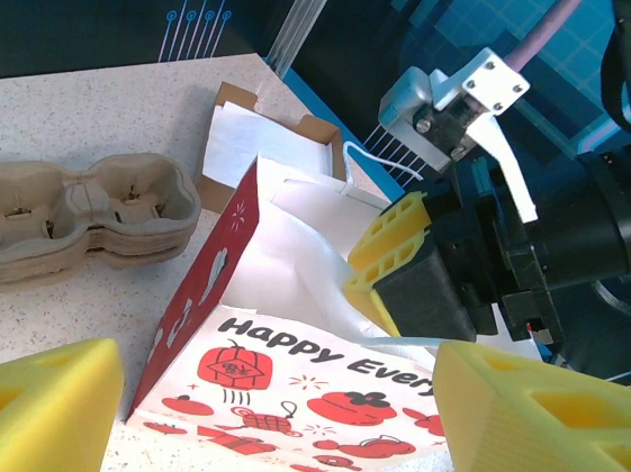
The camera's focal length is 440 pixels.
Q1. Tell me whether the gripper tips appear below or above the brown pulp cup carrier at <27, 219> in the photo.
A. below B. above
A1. A

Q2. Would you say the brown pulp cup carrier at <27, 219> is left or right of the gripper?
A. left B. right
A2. A

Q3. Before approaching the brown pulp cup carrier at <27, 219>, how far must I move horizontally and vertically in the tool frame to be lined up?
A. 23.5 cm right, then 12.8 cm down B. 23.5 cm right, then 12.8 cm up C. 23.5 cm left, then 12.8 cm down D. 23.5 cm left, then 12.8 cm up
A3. C

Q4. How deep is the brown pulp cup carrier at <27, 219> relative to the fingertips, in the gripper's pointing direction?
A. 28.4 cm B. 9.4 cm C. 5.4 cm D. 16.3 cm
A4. A

